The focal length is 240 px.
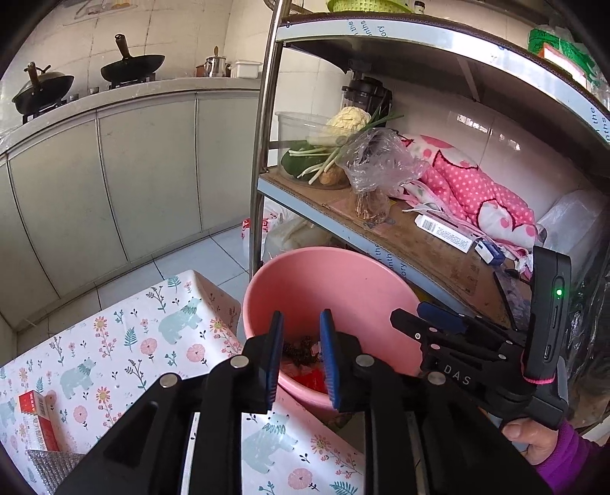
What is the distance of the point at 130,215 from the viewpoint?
0.74 m

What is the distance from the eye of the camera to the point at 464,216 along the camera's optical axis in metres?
0.49

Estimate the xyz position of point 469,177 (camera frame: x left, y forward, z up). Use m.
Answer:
(-0.412, 0.448, 0.202)

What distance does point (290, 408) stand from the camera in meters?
0.19

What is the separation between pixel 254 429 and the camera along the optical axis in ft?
0.57

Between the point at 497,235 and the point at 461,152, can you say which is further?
the point at 461,152

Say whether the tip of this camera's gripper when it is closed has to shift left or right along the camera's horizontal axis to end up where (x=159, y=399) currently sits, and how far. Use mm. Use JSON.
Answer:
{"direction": "left", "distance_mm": 45}

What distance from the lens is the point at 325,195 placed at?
48.8cm

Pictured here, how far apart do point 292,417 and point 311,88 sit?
102.1 centimetres

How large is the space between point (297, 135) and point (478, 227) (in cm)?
48.7

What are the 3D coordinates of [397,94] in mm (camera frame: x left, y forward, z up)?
(-297, 562, 518)

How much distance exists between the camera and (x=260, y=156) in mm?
536

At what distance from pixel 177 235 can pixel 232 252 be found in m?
0.28

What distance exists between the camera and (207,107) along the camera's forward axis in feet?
2.40

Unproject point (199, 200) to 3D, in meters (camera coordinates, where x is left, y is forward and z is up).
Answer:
(0.469, 0.970, 0.264)

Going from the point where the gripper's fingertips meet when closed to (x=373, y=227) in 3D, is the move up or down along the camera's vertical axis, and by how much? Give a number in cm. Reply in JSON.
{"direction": "up", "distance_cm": 9.3}

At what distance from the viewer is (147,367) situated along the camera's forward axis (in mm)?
194

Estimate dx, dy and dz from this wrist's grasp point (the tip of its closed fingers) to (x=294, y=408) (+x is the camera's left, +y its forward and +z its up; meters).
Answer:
(0.008, 0.064, -0.110)

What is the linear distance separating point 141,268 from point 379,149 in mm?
1057

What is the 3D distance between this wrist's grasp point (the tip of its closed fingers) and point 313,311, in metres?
0.28

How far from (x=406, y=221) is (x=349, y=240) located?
130 mm

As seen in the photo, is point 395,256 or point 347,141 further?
point 347,141

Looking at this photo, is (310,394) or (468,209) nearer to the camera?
(310,394)

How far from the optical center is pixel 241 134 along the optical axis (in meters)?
0.92

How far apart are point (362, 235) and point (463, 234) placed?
0.21m

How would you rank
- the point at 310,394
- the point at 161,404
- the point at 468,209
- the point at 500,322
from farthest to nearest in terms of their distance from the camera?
1. the point at 468,209
2. the point at 500,322
3. the point at 310,394
4. the point at 161,404

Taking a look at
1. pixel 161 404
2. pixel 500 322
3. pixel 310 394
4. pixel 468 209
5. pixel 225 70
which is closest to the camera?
pixel 161 404
